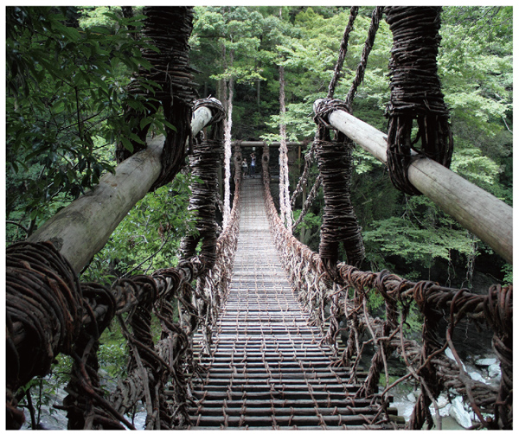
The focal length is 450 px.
width across the thick vine cable at (415, 94): 0.8 ft
depth reading for the thick vine cable at (415, 94): 7.5 ft
